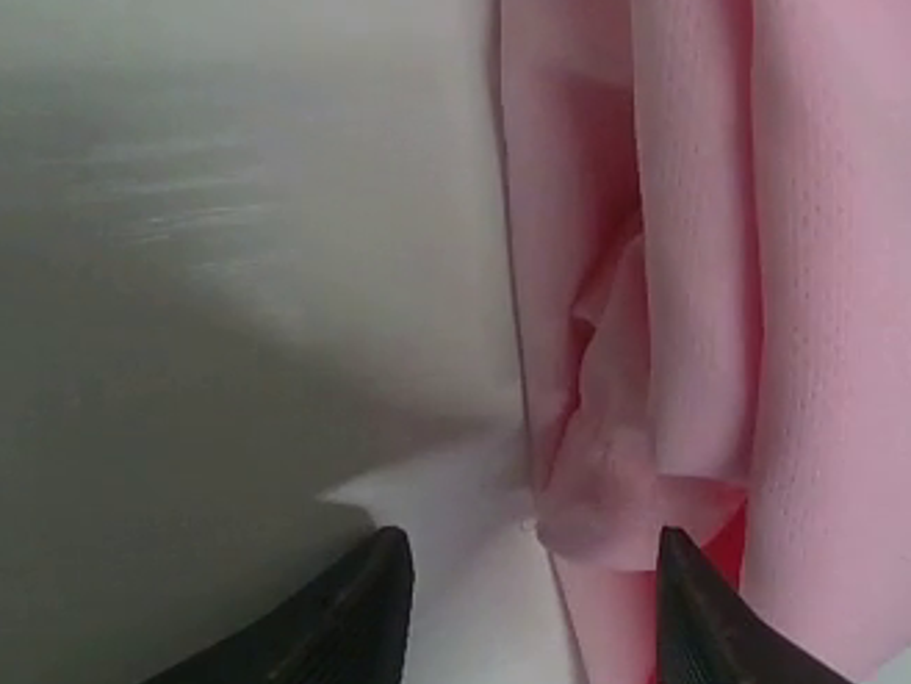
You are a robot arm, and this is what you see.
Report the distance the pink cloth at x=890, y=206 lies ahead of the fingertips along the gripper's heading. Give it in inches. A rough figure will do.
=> It's 1 in.
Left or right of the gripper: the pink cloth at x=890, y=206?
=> I'd say right.
